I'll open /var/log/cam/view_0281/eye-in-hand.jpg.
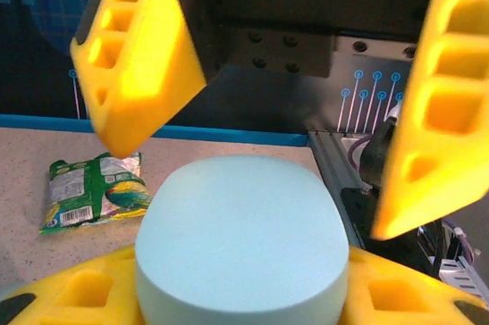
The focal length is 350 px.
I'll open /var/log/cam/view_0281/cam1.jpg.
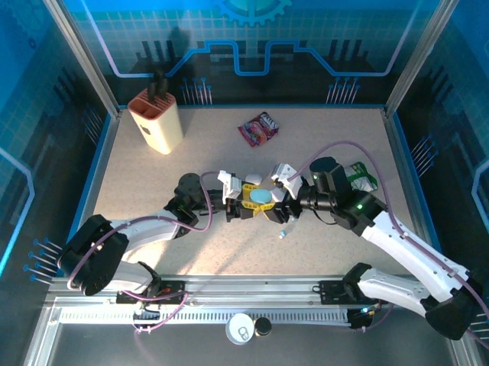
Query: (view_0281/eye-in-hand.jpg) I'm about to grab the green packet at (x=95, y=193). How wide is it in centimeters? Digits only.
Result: 12.2
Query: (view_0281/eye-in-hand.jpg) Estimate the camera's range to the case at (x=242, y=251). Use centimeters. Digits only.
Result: 5.8
